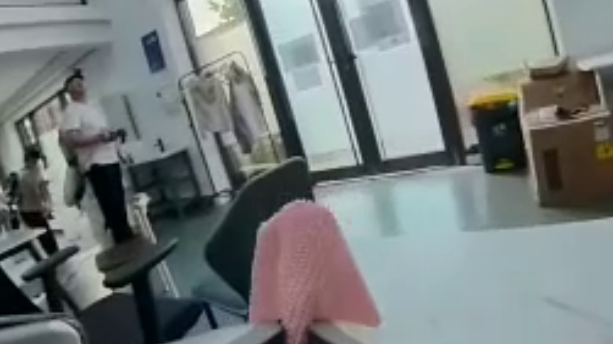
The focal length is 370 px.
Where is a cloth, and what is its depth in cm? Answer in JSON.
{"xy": [206, 96], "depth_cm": 365.6}
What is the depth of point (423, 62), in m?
2.902
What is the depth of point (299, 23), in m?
3.333
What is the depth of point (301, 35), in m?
3.355
